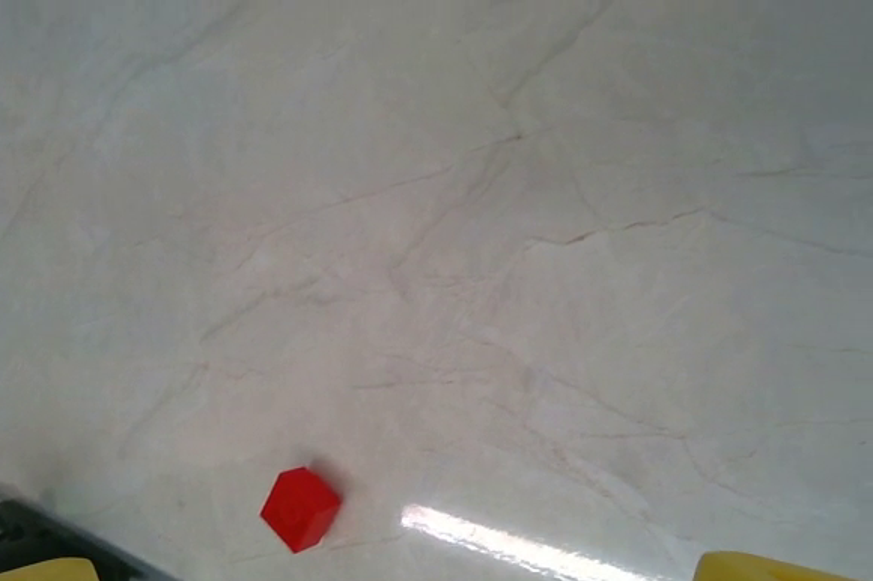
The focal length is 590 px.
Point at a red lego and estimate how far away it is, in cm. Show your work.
Position in the image: (303, 504)
Edge pixels: (275, 532), (325, 482)
Size in the image = √((325 - 275)² + (532 - 482)²) = 71 px
True size ≈ 3.8 cm
Depth = focal length · true size / size in the image = 590 · 3.8 / 71 = 31.6 cm
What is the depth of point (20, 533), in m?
0.513
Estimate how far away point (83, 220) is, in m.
0.461
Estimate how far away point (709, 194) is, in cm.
21.8
